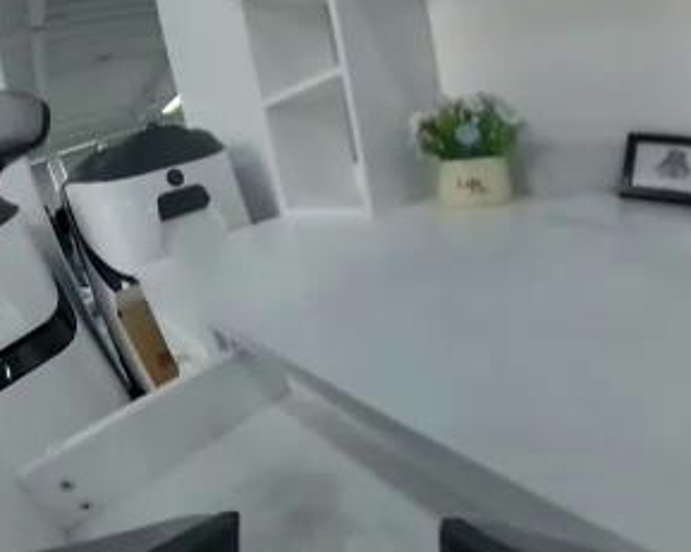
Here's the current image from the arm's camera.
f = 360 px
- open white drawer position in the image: (142, 436)
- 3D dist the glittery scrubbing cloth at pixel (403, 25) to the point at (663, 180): Not in frame
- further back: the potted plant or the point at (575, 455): The potted plant
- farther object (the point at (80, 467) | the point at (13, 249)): The point at (13, 249)
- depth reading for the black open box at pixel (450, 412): Not in the image
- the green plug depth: Not in the image
